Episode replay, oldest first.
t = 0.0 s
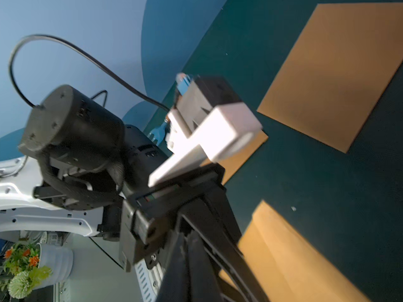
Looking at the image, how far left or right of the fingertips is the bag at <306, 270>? 6.1 centimeters to the right
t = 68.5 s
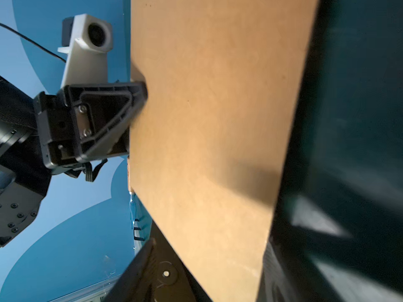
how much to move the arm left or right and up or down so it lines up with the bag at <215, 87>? 0.3 centimeters to the right, then 6.0 centimeters up
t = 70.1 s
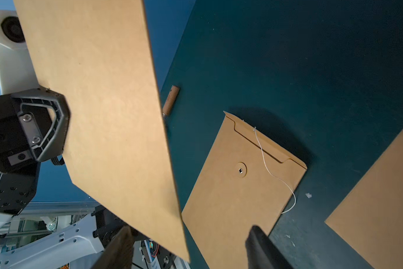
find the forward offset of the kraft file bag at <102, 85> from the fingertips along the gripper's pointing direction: Approximately 3.8 centimeters
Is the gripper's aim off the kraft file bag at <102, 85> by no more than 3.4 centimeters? No
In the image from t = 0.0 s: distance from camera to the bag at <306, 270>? Approximately 10.7 centimeters
